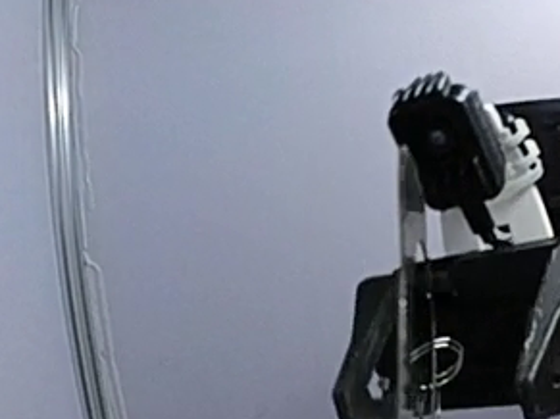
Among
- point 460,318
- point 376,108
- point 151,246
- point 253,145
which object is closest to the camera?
point 460,318

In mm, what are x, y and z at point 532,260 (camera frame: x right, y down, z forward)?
(100, 20, 243)

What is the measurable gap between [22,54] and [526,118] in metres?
0.803

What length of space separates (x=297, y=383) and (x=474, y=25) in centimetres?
50.8

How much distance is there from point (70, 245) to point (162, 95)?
0.267 metres

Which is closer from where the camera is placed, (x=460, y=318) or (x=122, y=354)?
(x=460, y=318)

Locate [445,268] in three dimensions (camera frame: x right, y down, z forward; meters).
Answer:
(0.070, 0.025, 0.268)

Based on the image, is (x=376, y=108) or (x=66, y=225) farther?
(x=66, y=225)

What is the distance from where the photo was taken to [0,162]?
2.806ft

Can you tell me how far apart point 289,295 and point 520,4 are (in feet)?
1.515

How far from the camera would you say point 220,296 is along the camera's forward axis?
875 millimetres

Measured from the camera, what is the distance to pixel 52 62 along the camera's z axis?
94.3 cm

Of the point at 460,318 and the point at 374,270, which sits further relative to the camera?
the point at 374,270

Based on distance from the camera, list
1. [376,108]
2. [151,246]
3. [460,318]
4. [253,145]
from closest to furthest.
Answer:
[460,318] < [376,108] < [253,145] < [151,246]

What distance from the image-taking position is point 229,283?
86.8 centimetres

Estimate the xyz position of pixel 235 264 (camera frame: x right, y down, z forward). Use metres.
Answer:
(-0.059, 0.072, 0.862)

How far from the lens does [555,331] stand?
0.629ft

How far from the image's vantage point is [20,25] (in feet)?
2.935

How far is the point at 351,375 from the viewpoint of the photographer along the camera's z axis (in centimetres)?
22.5

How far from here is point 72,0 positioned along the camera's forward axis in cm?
94.4

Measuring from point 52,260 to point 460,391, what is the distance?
79.4cm

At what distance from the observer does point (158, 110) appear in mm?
894

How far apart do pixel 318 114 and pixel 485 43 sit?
0.223 m
